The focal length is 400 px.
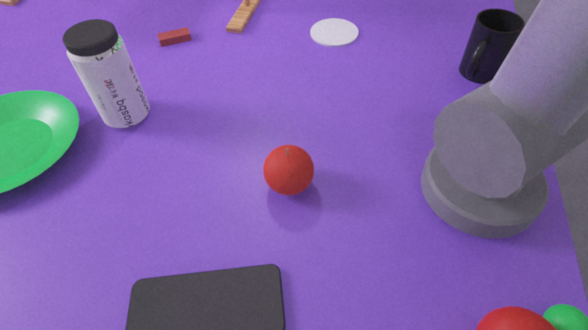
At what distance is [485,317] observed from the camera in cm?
36.2

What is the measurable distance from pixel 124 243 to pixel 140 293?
0.073 m

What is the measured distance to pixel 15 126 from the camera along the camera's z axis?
1.934 ft

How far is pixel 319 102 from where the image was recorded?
61.0cm

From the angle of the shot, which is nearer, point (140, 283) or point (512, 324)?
point (512, 324)

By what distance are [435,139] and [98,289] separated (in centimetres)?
39.7

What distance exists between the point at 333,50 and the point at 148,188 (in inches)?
15.15

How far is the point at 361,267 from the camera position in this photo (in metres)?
0.439

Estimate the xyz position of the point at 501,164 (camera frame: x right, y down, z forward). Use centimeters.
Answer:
(19.2, -0.1, 37.3)

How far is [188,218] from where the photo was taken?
48.6 cm

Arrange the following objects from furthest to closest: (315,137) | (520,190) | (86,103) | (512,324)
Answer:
(86,103) → (315,137) → (520,190) → (512,324)

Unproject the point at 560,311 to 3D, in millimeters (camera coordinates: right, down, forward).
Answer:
(244, 135, 370)

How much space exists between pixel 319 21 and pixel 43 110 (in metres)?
0.481

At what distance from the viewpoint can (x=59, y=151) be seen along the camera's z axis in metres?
0.537

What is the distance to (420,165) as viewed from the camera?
52.8 cm

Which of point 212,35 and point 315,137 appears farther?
point 212,35

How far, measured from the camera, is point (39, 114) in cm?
60.0
